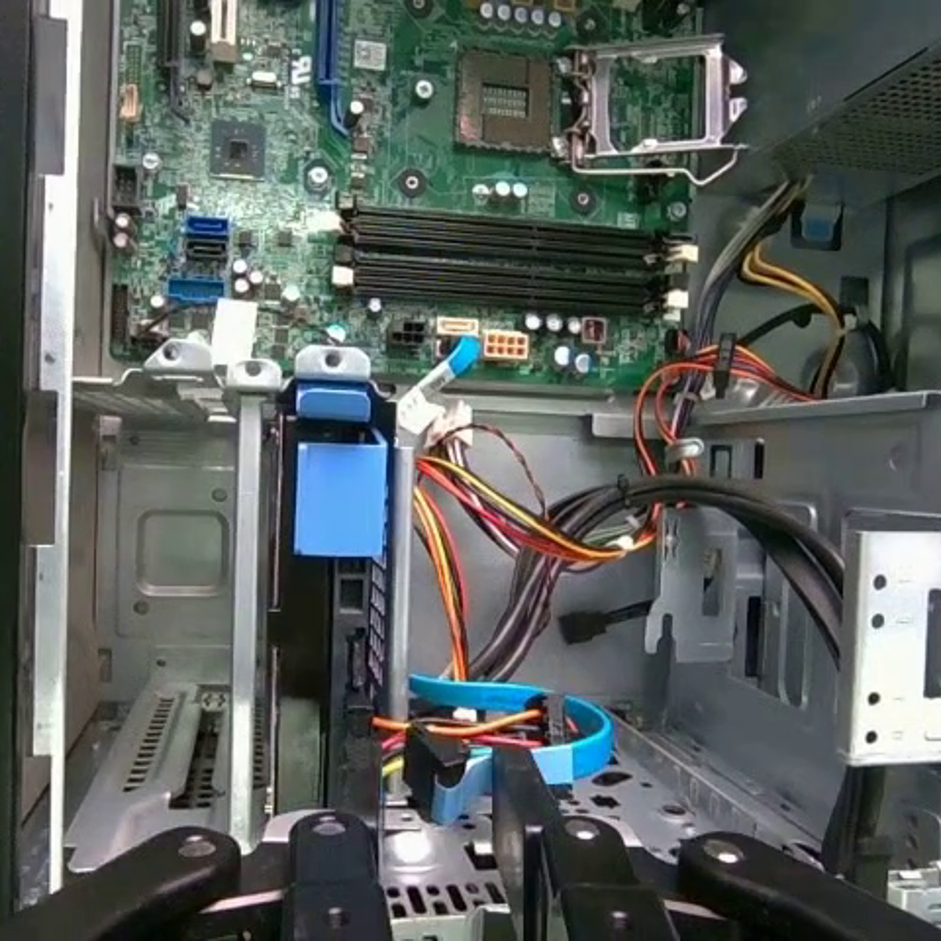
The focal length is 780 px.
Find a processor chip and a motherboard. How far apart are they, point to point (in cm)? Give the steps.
Processor chip: at (502, 89), depth ≈ 33.3 cm
Motherboard: at (340, 171), depth ≈ 32.5 cm
Gap across the image ≈ 8.0 cm
Depth gap = 33.3 − 32.5 = 0.8 cm
Total distance = √(gap across the image² + depth gap²) = √(8.0² + 0.8²) = 8.0 cm
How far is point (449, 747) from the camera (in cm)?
16.2
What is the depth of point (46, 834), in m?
0.166
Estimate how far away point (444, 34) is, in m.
0.330
